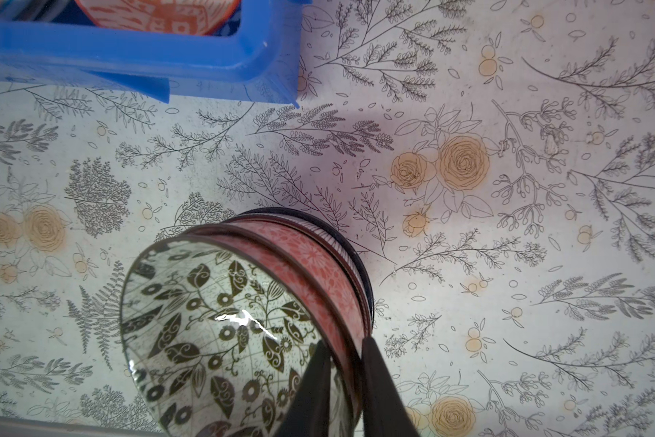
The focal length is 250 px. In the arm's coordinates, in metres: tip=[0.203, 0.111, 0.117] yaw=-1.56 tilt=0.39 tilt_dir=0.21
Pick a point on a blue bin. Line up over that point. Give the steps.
Blue bin: at (244, 66)
Spot straight below the gripper: (343, 354)
Offset right in the image ~ -0.039 m
Offset up in the image ~ 0.103 m
Image right, in the arm's axes = (cos(yaw), sin(yaw)) = (cos(-1.56), sin(-1.56)) = (0.011, -1.000)
Image up, in the arm's axes = (-sin(yaw), cos(yaw)) = (1.000, 0.011)
Move = offset right * image right + offset up * image up = -0.039 * (0.011, -1.000) + 0.103 * (1.000, 0.011) = (0.103, 0.040) m
New position = tip + move = (0.203, 0.111) + (0.103, 0.040) = (0.306, 0.151) m
Length of the move = sqrt(0.103**2 + 0.040**2) = 0.110 m
Lined up to begin with (within 0.02 m)? 0.110 >= 0.02, so no
